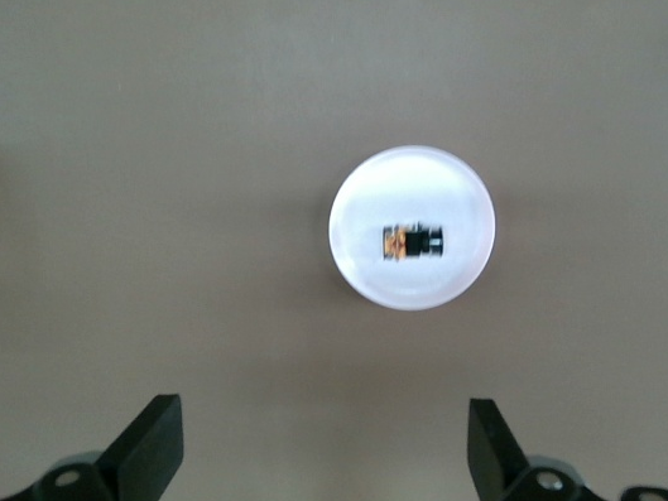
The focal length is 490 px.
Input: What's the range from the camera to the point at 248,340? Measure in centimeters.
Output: I'd estimate 61 cm.
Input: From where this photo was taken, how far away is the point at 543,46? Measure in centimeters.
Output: Depth: 50 cm.
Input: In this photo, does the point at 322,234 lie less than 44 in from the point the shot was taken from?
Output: yes
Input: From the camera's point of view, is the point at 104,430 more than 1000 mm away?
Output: no
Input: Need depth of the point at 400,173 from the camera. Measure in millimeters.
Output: 541 mm from the camera.
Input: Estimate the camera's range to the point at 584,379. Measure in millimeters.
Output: Somewhere near 592 mm.
